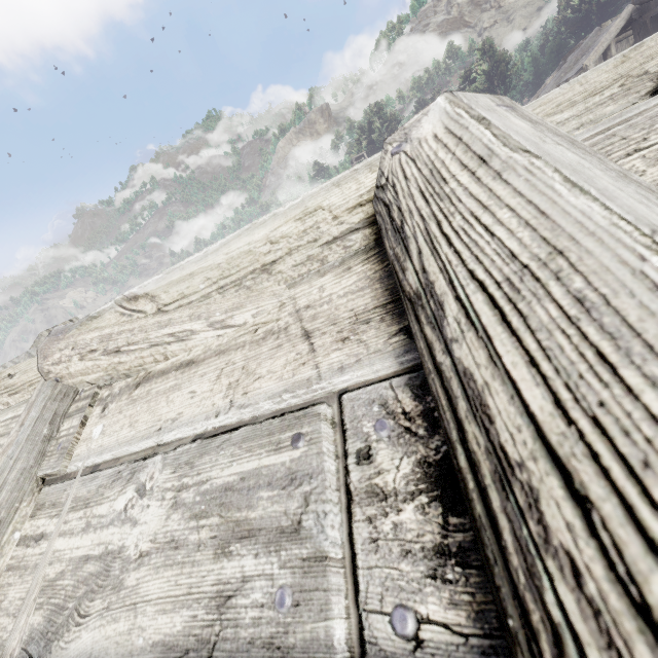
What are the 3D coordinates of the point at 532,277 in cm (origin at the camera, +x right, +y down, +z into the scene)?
(28, -7, 46)

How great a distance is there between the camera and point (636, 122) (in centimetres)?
91

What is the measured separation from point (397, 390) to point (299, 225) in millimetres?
740

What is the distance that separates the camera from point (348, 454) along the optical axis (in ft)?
2.57

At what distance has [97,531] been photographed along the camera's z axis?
1062 millimetres

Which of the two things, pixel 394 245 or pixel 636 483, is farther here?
pixel 394 245

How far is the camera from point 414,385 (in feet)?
2.62

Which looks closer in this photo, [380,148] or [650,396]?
[650,396]

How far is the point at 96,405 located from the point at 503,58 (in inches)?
2494

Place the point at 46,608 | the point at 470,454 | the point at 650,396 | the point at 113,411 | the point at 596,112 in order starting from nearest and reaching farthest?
the point at 650,396, the point at 470,454, the point at 46,608, the point at 113,411, the point at 596,112

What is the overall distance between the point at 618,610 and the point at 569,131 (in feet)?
12.5

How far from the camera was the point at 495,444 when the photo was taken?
0.44 meters

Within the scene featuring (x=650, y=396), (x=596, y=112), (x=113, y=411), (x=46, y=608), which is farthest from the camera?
(x=596, y=112)

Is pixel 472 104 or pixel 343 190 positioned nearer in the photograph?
pixel 472 104

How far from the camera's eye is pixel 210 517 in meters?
0.88

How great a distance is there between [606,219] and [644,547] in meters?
0.38

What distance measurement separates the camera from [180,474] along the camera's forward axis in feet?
3.35

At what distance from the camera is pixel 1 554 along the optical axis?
1.21 m

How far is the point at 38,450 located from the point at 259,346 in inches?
45.5

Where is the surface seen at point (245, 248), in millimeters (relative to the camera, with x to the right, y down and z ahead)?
(-334, -321, 1310)

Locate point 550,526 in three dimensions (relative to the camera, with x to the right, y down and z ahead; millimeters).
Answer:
(232, 207, 344)

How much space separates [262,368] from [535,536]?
88 cm

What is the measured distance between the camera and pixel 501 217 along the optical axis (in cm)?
55
